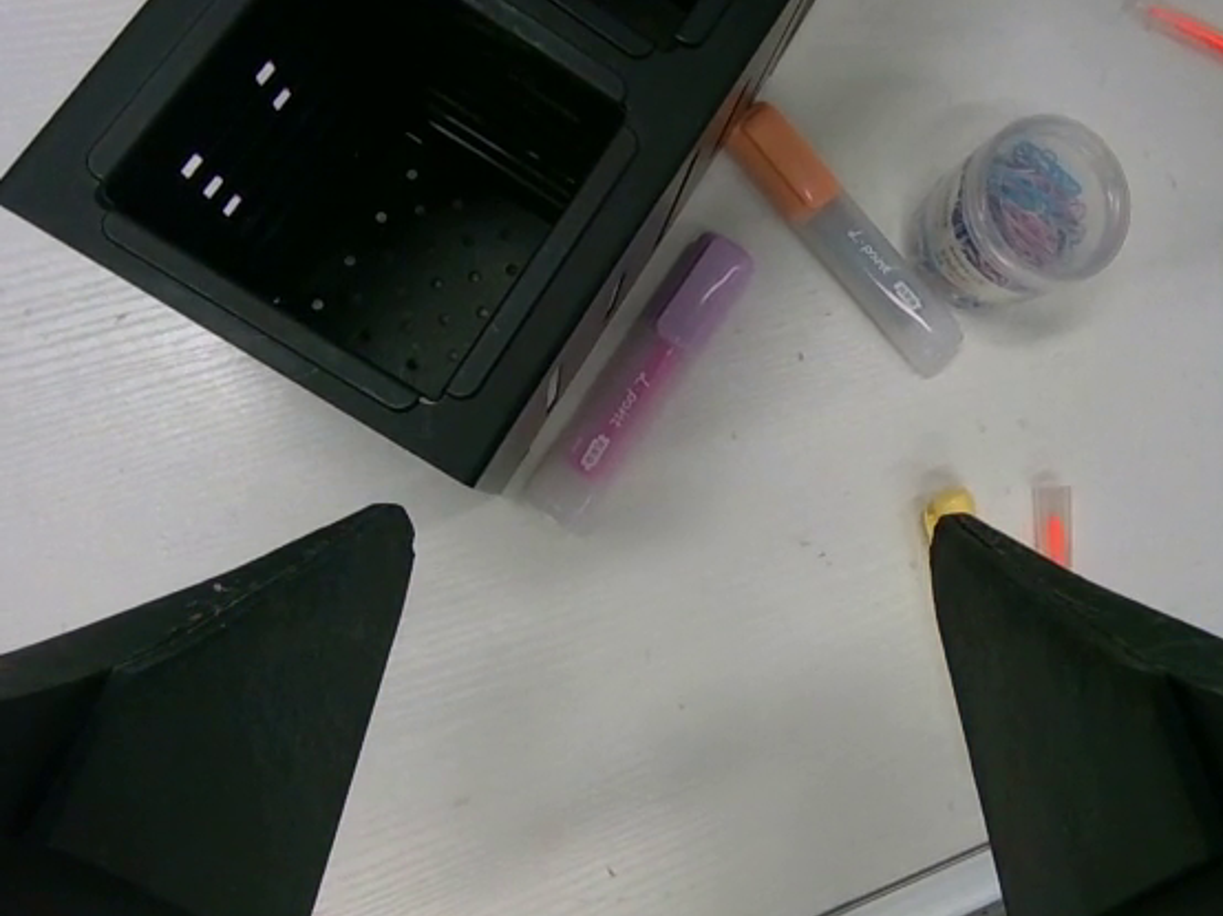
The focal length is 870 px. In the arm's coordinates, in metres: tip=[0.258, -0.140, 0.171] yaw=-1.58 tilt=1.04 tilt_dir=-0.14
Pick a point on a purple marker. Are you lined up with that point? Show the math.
Purple marker: at (645, 376)
Spot straight below the gripper: (587, 537)
Offset right in the picture: about 0.018 m
Offset up in the picture: about 0.054 m
Picture right, in the arm's axes = (cos(yaw), sin(yaw)) = (cos(-1.58), sin(-1.58)) = (-0.009, -1.000)
Picture up, in the arm's axes = (-sin(yaw), cos(yaw)) = (1.000, -0.009)
Move = offset right * picture right + offset up * picture up = 0.018 * (-0.009, -1.000) + 0.054 * (1.000, -0.009) = (0.054, -0.018) m
Target = tip + move = (0.258, -0.140) + (0.054, -0.018) = (0.312, -0.158) m
Length of the move = sqrt(0.054^2 + (-0.018)^2) = 0.057 m
Lined up (within 0.02 m)? 0.057 >= 0.02, so no
